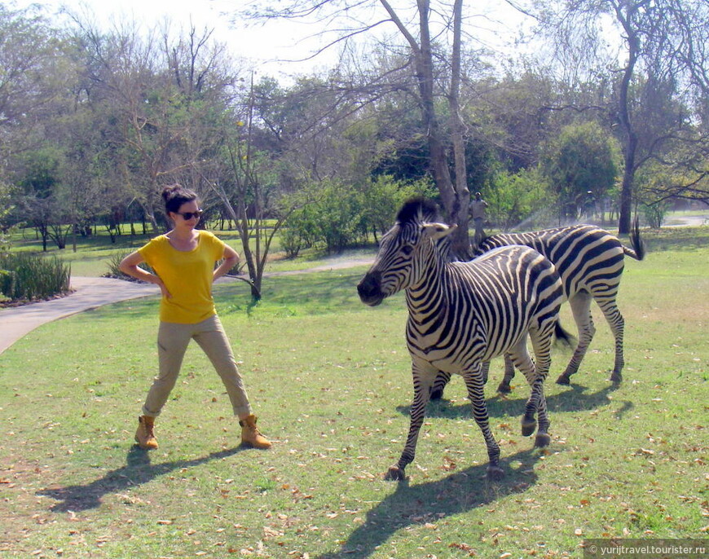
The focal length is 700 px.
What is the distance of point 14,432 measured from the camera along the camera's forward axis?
627 cm

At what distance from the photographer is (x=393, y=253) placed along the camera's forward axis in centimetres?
465

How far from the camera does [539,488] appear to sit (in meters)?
4.80

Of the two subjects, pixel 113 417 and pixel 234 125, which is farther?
pixel 234 125

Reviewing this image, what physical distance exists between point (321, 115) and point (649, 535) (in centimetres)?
1826

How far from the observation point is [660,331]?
10.5m

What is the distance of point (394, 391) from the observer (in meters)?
7.55

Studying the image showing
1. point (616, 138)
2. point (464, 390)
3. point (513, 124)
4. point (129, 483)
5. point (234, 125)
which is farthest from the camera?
point (616, 138)

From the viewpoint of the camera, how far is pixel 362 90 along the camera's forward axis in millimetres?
20531

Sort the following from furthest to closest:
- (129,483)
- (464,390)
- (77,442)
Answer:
(464,390)
(77,442)
(129,483)

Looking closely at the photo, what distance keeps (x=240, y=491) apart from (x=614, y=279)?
206 inches

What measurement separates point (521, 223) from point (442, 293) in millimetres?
27315

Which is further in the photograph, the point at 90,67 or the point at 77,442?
the point at 90,67

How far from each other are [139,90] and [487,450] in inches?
1079

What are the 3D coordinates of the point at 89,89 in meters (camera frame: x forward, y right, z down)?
(55.62, -21.08, -15.12)

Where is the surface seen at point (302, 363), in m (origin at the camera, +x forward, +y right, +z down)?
(9.20, -0.68, 1.10)

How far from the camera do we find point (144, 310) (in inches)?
608

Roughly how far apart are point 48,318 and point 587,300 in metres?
10.8

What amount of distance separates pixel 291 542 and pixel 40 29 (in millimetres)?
38842

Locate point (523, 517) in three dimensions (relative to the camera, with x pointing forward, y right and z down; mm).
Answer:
(4336, 1047, 1472)

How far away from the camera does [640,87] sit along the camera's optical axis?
39281 millimetres

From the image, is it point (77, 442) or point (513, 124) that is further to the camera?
point (513, 124)

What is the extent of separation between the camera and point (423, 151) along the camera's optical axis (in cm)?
3022
